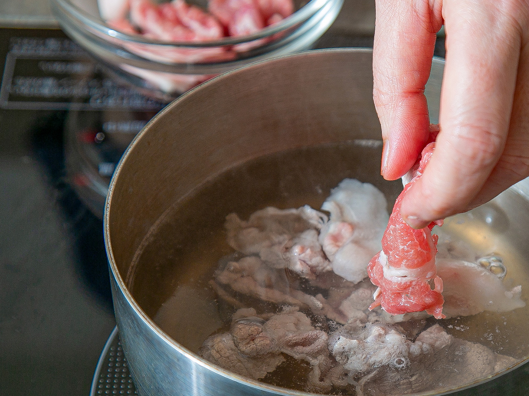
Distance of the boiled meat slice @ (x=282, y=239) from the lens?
Judging by eye, the boiled meat slice @ (x=282, y=239) is 40.9cm from the camera.
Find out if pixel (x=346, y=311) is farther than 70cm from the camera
No
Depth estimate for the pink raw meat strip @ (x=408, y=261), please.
Along the camera's viewing axis, the pink raw meat strip @ (x=408, y=261) is 35.0cm out.
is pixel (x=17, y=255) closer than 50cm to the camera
Yes
